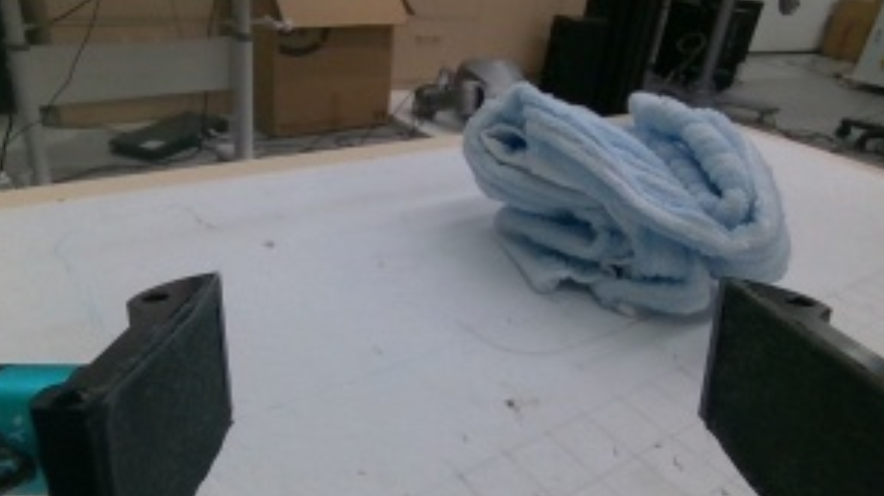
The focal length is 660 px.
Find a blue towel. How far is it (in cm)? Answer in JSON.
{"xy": [638, 214], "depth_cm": 28.5}
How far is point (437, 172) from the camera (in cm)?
45.0
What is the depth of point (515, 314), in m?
0.30
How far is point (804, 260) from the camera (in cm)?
38.2
